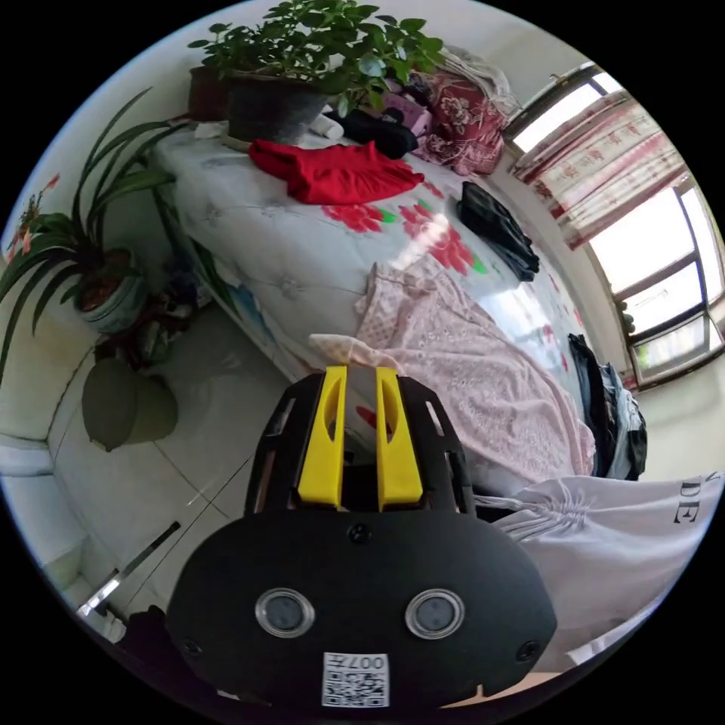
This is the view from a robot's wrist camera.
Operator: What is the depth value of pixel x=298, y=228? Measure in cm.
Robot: Around 25.3 cm
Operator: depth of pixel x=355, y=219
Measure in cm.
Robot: Around 30.5 cm
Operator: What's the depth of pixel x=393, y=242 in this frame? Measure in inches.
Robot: Around 12.9 in
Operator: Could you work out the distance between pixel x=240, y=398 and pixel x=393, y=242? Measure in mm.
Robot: Around 980 mm
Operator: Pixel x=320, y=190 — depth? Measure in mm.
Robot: Around 245 mm
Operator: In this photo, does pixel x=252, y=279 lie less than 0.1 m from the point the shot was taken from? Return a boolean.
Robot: False
